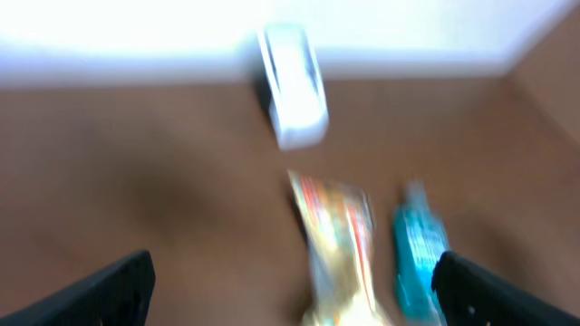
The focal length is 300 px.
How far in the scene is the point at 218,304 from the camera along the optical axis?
31.5 centimetres

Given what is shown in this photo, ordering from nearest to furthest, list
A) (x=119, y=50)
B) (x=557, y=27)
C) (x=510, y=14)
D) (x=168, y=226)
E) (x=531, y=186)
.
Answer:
(x=168, y=226) → (x=119, y=50) → (x=531, y=186) → (x=510, y=14) → (x=557, y=27)

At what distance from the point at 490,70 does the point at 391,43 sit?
44.5 centimetres

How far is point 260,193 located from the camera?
0.404 m

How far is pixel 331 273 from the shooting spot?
1.094 feet

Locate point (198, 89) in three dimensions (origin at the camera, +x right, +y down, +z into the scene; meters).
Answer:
(-0.150, -0.119, 0.469)

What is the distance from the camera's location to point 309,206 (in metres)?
0.359

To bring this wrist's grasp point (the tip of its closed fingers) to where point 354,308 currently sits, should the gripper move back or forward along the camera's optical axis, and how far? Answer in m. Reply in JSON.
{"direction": "forward", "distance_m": 0.188}

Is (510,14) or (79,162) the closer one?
(79,162)

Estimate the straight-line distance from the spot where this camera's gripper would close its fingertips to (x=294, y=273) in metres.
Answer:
0.283

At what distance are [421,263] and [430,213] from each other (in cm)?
12.7

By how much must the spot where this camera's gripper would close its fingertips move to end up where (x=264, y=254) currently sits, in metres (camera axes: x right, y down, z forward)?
(-0.034, 0.077, 0.265)

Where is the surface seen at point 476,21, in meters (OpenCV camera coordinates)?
(0.412, -0.320, 0.655)

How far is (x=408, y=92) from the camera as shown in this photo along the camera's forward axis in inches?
25.68

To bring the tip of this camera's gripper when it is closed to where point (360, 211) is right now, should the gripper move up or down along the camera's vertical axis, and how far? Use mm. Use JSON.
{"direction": "down", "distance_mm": 24}

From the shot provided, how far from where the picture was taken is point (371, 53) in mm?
623

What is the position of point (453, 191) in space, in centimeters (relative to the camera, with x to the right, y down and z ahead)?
(28.8, 5.0, 52.6)

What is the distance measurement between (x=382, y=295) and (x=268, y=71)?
1.125ft

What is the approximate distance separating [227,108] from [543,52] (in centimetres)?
89.0

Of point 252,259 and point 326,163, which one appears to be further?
point 326,163

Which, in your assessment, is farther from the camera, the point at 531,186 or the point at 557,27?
the point at 557,27

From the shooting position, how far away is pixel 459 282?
0.082m

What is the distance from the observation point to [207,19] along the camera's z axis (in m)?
0.431

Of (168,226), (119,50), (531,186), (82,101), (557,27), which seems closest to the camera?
(168,226)

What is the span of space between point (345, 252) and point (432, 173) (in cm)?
30.1

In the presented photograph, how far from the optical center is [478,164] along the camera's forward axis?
59.3cm

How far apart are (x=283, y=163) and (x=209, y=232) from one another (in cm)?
14.9
